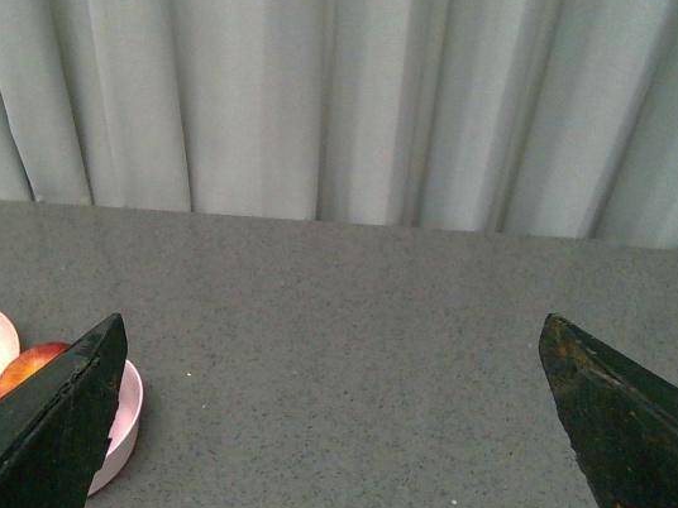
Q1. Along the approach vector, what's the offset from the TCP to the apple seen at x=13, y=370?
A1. around 17.1 centimeters

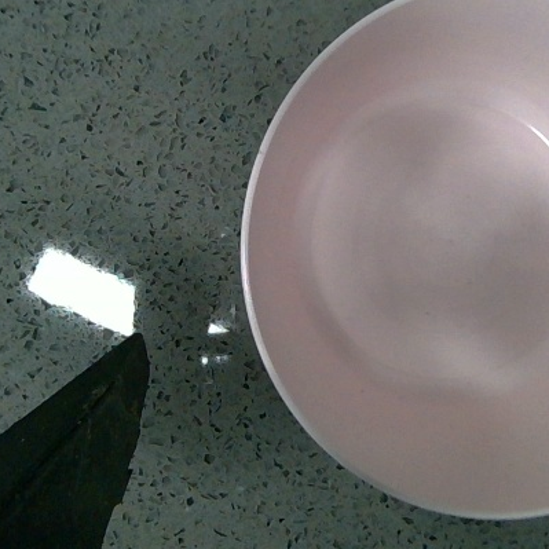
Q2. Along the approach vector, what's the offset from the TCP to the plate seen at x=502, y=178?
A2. around 7.3 centimeters

